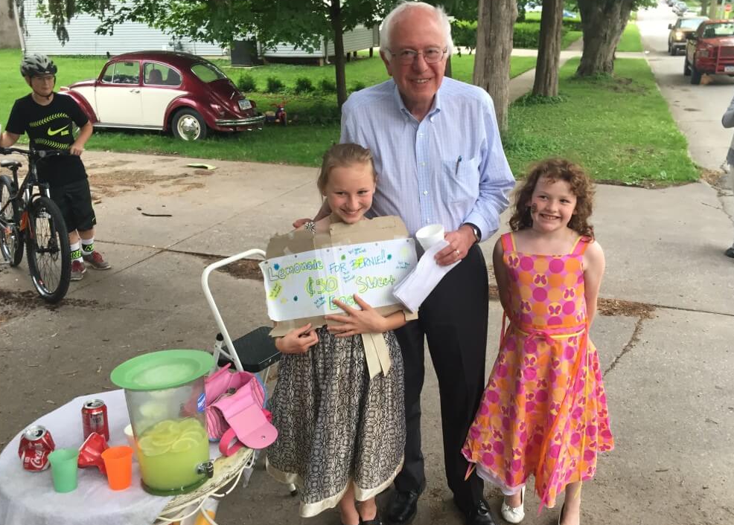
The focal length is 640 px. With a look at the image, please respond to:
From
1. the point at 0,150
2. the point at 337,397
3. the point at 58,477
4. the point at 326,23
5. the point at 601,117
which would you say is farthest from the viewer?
the point at 601,117

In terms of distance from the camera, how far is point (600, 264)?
2459 mm

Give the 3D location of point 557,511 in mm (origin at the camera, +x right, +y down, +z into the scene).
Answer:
(863, 1125, 2904)

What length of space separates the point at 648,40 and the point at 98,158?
35330 mm

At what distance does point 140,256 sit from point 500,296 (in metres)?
4.39

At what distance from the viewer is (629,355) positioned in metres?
4.24

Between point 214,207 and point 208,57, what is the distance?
22167 mm

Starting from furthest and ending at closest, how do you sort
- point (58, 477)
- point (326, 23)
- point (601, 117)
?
point (601, 117) > point (326, 23) > point (58, 477)

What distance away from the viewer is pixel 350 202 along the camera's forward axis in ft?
7.25

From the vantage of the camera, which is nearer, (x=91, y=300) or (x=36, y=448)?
(x=36, y=448)

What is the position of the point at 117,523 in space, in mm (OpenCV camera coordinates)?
(-671, 703, 1732)

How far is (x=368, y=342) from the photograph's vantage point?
2305mm

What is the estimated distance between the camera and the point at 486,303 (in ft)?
8.41

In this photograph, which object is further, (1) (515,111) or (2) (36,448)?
(1) (515,111)

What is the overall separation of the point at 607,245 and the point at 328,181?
4795 mm

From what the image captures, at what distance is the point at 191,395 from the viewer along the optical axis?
1890mm

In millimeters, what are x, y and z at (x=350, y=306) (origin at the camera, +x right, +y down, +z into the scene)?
(-59, 153, 2256)

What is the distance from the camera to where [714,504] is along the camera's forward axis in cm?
290

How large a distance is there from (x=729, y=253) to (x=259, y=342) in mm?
4739

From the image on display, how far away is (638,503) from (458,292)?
4.60 ft

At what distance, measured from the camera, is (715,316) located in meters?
4.76

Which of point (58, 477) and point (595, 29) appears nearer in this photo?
point (58, 477)

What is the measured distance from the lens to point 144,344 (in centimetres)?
445
